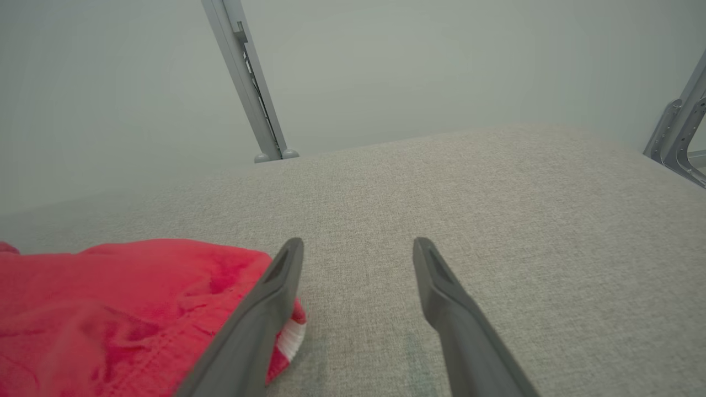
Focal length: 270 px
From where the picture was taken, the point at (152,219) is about 26.9 cm away.
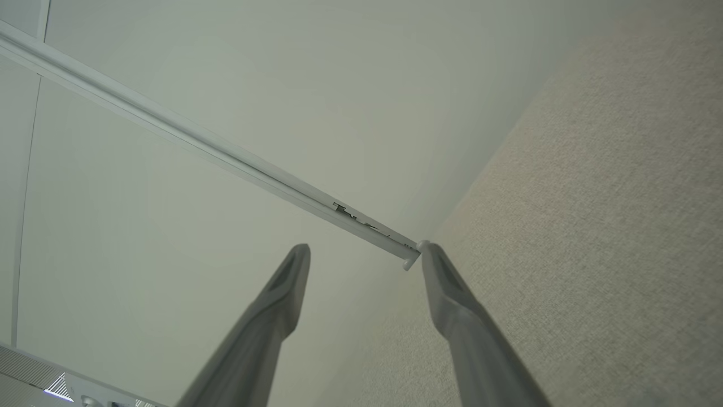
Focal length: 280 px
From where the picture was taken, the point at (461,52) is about 61.1 cm away.
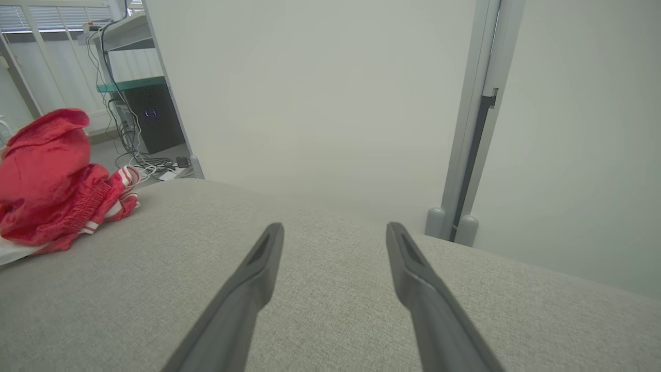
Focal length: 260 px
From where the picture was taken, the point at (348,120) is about 62.5 cm away.
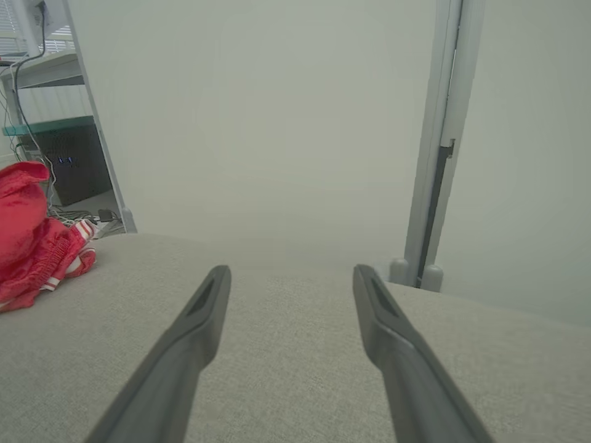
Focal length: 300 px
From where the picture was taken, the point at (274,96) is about 70.3 cm away.
